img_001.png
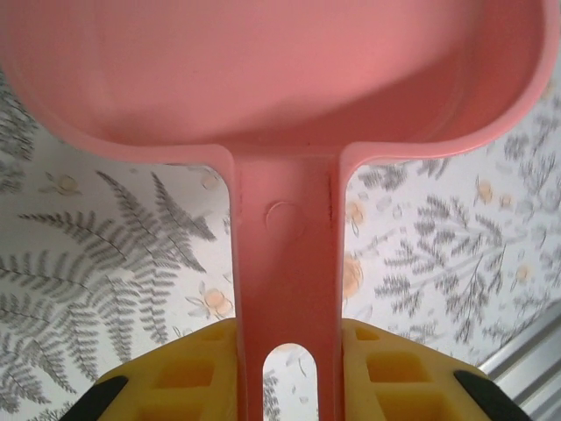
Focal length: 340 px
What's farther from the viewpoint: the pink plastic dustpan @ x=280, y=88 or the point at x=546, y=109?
The point at x=546, y=109
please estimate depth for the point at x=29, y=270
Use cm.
Around 17.5 centimetres
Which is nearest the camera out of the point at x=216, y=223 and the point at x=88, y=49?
The point at x=88, y=49
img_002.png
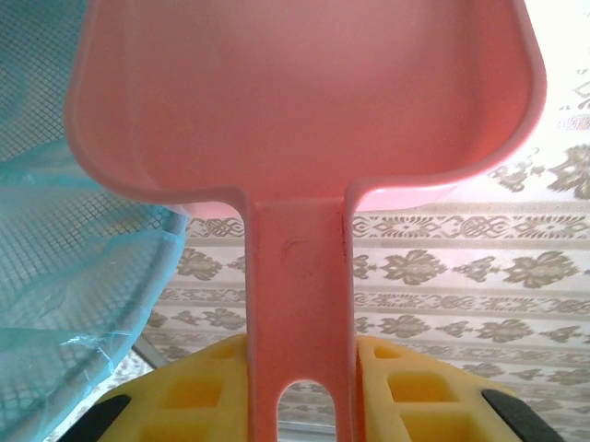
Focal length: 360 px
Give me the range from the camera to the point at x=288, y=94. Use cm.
Around 12.4 centimetres
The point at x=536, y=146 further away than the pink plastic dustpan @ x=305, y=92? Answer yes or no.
Yes
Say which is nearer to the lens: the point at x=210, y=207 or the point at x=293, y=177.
The point at x=210, y=207
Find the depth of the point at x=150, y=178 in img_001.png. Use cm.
Around 18.6 centimetres
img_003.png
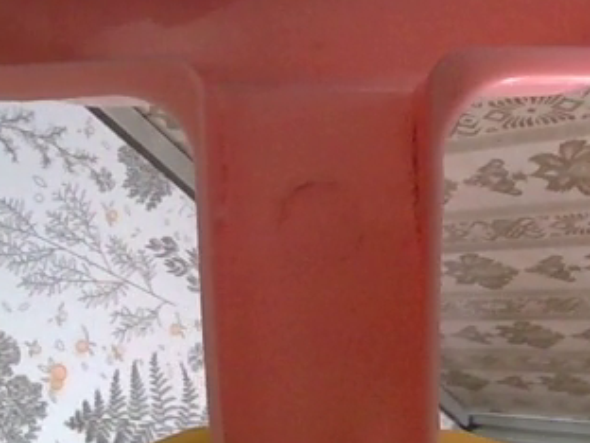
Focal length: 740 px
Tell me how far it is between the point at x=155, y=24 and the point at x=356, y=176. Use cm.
Around 5.2 centimetres
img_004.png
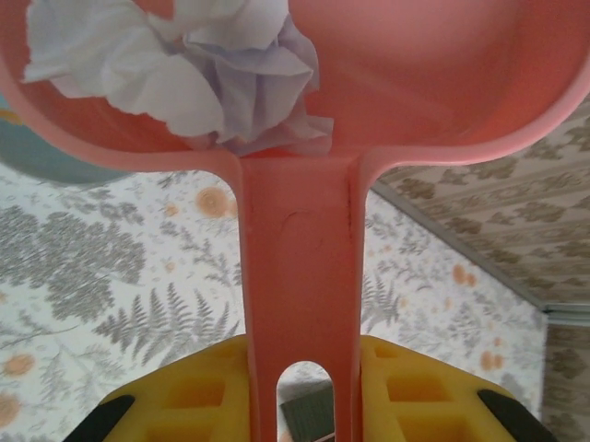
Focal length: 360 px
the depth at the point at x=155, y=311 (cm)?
Around 40.0 centimetres
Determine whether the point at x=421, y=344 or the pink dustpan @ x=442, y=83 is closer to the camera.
The pink dustpan @ x=442, y=83
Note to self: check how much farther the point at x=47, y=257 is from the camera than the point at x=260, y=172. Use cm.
Around 28.3 centimetres
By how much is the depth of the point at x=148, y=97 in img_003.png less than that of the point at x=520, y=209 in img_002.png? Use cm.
25.8 centimetres
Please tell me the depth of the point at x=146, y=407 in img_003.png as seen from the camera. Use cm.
Around 56.3 centimetres
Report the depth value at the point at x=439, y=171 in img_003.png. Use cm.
Around 7.3 centimetres
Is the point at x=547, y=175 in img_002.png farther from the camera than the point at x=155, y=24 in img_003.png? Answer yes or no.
Yes
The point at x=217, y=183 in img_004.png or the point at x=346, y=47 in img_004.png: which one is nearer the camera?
The point at x=346, y=47 in img_004.png
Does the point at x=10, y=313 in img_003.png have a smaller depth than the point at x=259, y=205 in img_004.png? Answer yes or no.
No
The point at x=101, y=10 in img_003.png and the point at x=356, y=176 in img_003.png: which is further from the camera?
The point at x=101, y=10 in img_003.png
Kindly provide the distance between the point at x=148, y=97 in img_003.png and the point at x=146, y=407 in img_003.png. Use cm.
Around 52.1 centimetres
